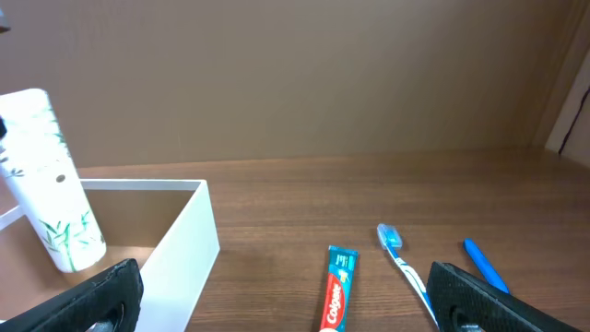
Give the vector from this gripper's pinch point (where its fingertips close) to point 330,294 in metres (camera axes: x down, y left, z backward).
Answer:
(0.092, -0.038, -0.196)

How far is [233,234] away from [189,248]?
12.3cm

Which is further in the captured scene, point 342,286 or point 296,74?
point 296,74

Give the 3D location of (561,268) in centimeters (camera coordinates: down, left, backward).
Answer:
(11.6, -30.1, -33.1)

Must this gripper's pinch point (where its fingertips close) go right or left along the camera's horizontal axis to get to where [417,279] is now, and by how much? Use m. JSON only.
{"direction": "right", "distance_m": 0.134}

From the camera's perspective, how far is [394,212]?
440 millimetres

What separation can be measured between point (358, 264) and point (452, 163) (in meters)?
0.35

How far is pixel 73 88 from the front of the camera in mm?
556

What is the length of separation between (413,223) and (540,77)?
1.405 ft

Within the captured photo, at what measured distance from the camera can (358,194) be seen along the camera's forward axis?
1.606 ft

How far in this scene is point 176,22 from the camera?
0.51 metres

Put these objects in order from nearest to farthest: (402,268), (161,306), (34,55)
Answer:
(161,306) < (402,268) < (34,55)

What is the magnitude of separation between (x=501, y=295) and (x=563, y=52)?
2.314 ft

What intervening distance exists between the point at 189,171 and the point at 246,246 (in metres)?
0.27

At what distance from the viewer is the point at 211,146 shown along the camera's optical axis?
2.032ft

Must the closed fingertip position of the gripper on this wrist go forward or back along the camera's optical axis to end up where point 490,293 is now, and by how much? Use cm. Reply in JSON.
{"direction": "back", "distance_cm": 2.5}

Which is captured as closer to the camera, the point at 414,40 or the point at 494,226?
the point at 494,226

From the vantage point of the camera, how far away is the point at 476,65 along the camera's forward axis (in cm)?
55.7

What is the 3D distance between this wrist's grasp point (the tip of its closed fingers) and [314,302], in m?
0.24

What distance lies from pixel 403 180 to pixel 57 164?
48.6cm

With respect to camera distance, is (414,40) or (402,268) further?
(414,40)

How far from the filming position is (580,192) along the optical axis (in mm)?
469

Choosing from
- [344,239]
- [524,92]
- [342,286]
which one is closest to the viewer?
[342,286]

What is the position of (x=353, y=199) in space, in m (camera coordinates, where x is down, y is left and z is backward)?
(0.055, -0.098, -0.476)

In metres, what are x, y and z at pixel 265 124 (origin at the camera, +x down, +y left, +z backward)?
(-0.082, 0.052, -0.600)

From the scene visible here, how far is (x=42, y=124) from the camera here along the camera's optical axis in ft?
0.90

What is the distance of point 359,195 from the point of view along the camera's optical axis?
1.596 feet
